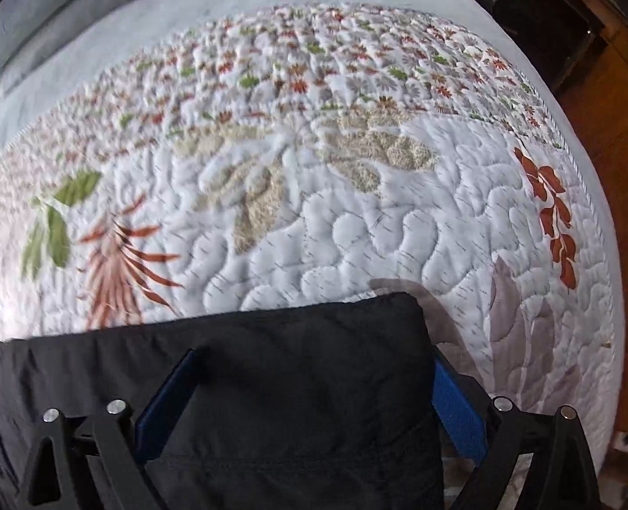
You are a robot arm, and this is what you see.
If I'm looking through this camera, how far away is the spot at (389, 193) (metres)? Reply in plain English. 0.146 m.
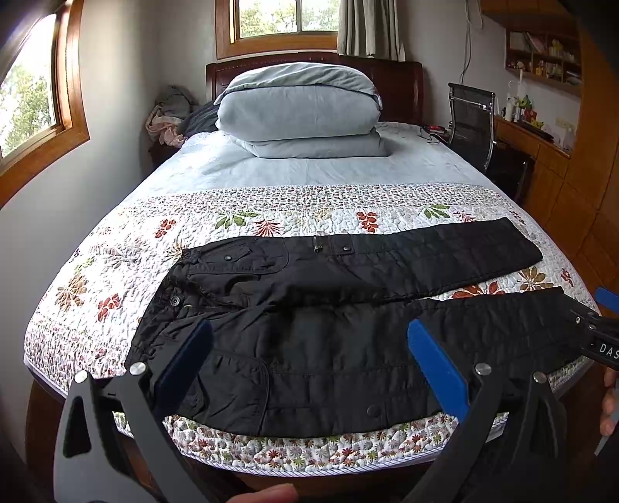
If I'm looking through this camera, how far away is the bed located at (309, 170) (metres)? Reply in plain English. 0.902 m.
